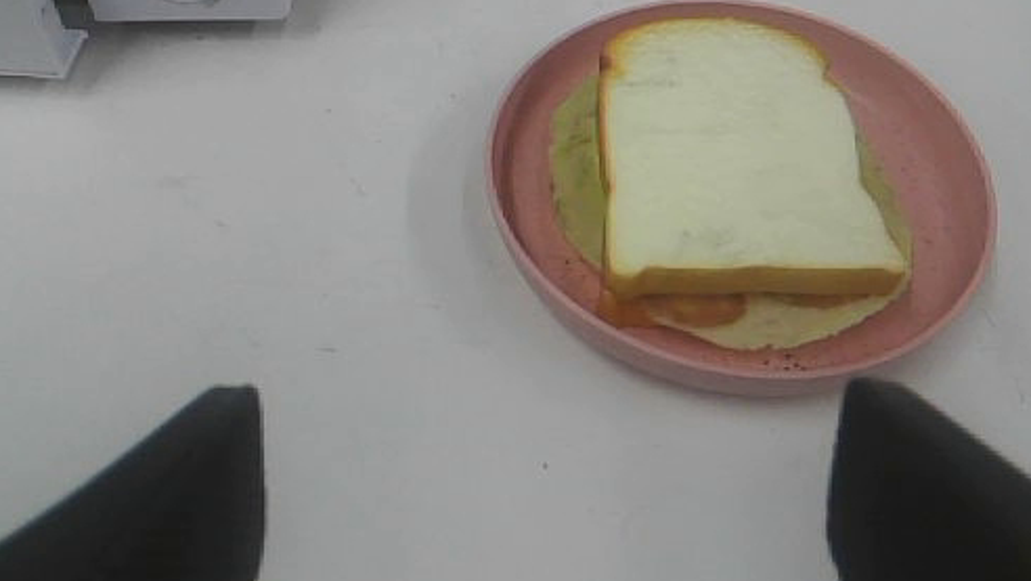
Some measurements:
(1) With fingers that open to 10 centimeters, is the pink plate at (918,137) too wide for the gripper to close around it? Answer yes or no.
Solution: yes
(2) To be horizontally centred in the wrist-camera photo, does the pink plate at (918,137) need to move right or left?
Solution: left
